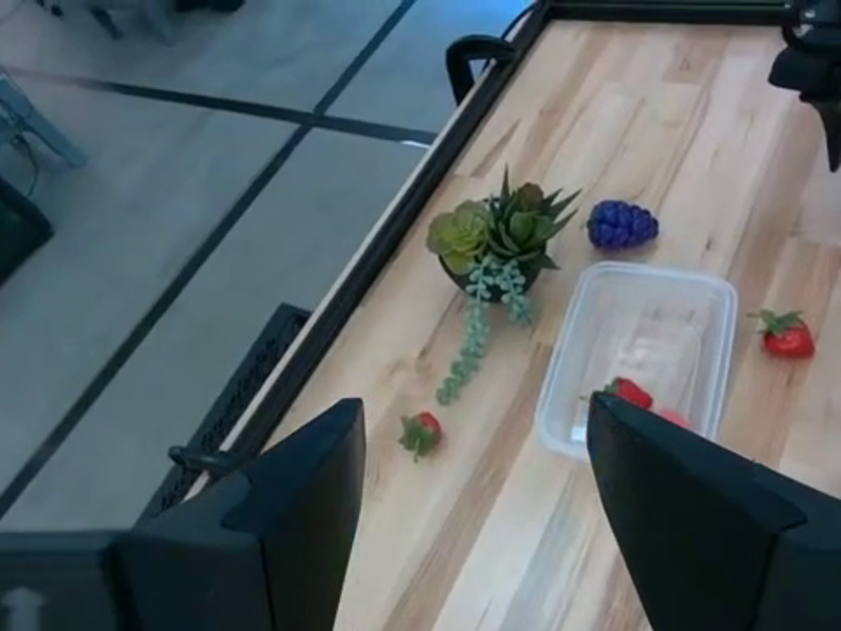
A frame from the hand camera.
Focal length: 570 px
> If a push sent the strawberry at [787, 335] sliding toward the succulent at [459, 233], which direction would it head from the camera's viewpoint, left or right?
left
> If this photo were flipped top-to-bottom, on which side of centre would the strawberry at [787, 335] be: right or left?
right
